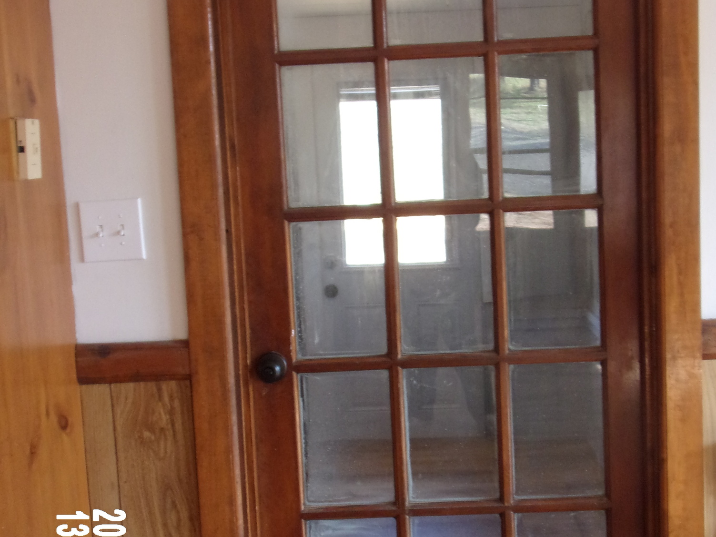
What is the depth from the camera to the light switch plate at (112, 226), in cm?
226.8
